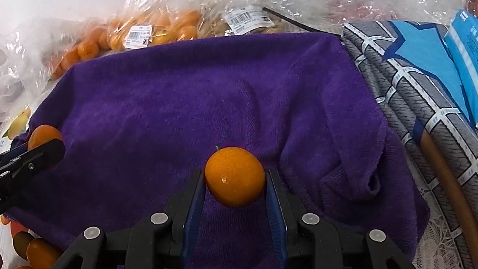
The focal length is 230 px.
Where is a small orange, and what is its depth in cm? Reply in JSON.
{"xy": [233, 172], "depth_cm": 10.6}
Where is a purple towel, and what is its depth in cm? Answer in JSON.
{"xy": [140, 118], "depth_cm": 19.9}
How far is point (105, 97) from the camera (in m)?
0.233
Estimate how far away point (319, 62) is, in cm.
18.8
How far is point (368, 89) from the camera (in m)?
0.143
